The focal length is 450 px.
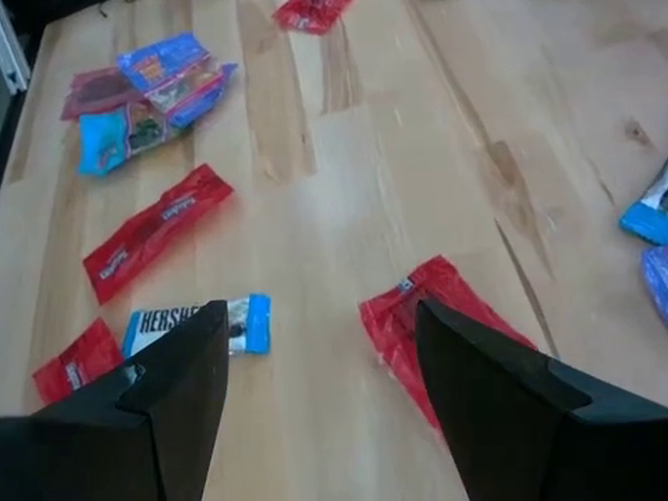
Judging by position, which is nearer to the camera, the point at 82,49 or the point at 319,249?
the point at 319,249

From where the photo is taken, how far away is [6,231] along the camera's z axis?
1.098 feet

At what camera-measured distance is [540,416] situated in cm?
6.7

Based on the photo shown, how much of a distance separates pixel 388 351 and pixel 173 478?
0.167 m

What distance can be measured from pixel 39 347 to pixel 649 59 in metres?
0.409

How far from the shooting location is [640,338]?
0.207m

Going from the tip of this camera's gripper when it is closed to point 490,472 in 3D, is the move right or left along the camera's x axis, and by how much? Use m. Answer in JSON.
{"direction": "right", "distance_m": 0.026}

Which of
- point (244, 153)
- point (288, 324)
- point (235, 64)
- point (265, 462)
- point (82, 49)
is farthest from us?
point (82, 49)

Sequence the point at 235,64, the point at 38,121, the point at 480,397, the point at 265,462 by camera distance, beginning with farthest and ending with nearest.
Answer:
the point at 38,121, the point at 235,64, the point at 265,462, the point at 480,397

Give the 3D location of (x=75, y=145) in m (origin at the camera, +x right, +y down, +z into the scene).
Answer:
(-0.220, -0.090, 0.365)

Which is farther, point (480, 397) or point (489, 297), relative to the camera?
point (489, 297)

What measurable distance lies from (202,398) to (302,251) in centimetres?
19.2

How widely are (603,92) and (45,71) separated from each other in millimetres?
488

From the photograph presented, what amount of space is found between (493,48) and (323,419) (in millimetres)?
257

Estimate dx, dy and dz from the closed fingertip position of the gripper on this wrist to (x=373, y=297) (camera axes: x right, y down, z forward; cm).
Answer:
(2.0, 0.7, 13.4)

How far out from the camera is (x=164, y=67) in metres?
0.358

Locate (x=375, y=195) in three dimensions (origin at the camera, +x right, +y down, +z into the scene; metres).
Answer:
(0.024, -0.033, 0.274)

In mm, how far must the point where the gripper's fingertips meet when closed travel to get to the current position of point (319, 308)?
138

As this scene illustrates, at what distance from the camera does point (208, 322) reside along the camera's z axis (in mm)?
87

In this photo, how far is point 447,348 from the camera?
0.092 metres

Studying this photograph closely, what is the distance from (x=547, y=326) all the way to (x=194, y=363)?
0.190 meters

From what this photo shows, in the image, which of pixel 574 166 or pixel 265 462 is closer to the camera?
pixel 265 462

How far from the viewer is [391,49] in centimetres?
32.9

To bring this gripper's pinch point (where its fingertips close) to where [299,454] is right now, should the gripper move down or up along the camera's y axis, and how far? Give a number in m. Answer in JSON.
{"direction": "down", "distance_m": 0.079}

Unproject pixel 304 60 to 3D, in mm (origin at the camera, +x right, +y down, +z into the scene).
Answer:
(-24, -147, 347)

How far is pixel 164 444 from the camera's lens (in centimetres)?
5.9

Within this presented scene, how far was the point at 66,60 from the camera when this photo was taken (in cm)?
43.5
